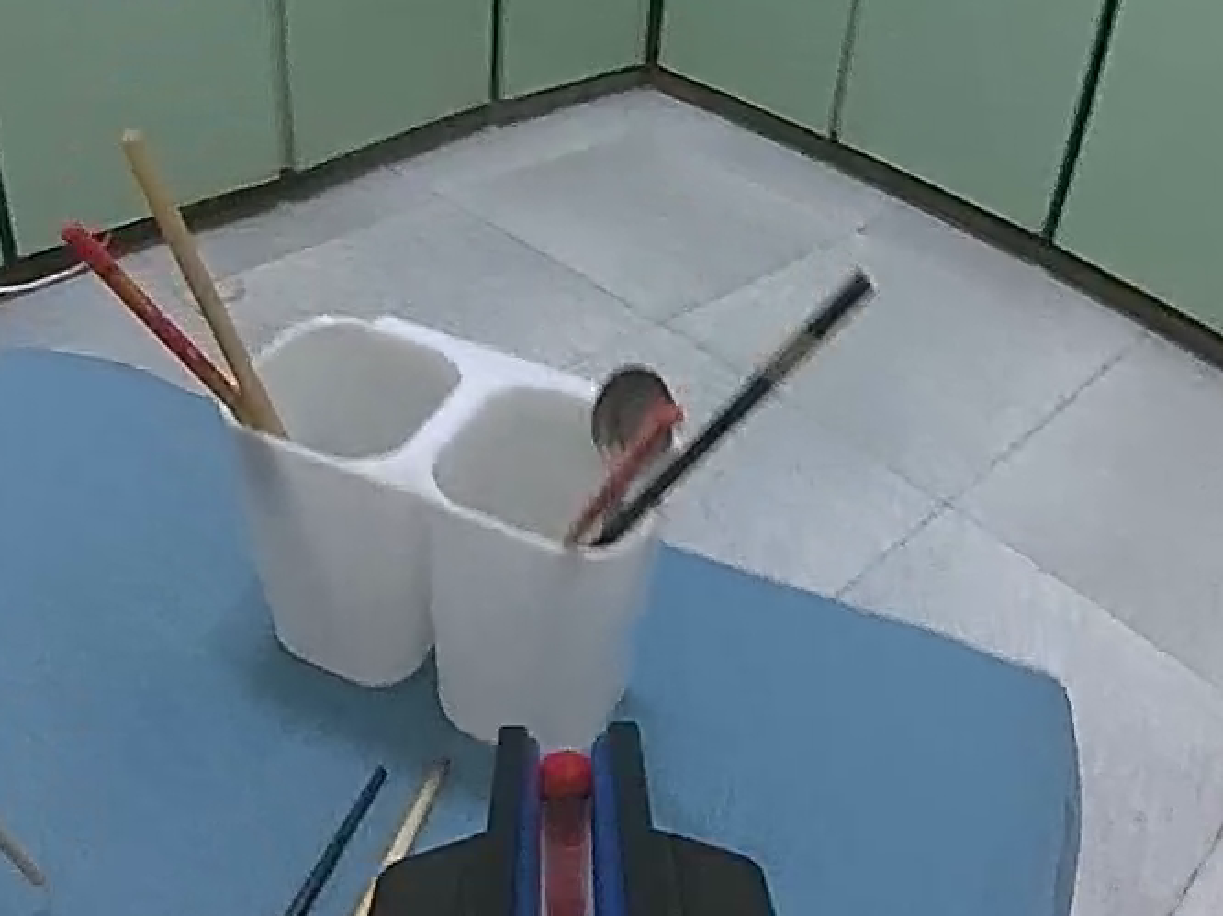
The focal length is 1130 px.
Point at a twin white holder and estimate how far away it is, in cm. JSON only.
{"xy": [425, 481], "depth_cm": 34.6}
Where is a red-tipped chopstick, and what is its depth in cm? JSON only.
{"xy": [98, 257], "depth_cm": 29.2}
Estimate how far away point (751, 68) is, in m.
2.08
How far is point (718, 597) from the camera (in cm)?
48.1
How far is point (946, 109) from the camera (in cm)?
180.0
